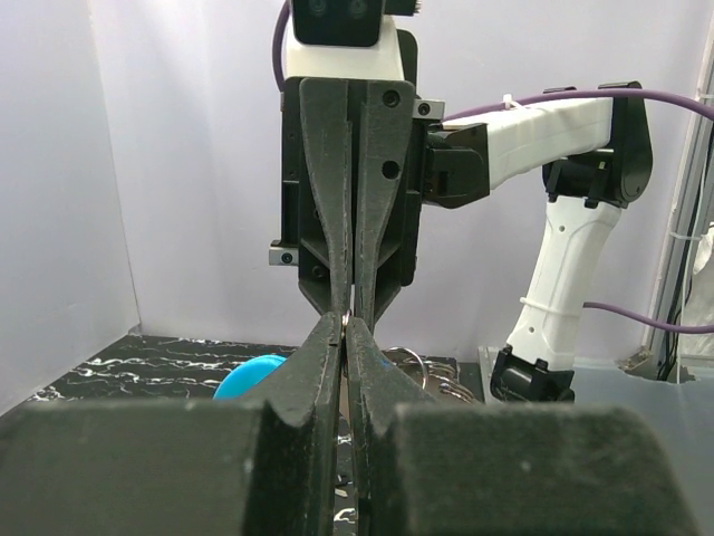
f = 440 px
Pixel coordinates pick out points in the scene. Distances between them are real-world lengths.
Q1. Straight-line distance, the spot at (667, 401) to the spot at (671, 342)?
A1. about 10.7cm

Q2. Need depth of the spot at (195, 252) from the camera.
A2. about 90.7cm

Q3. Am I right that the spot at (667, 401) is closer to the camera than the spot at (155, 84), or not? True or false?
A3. true

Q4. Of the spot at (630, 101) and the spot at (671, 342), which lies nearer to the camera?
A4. the spot at (630, 101)

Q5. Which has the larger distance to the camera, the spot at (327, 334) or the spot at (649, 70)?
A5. the spot at (649, 70)

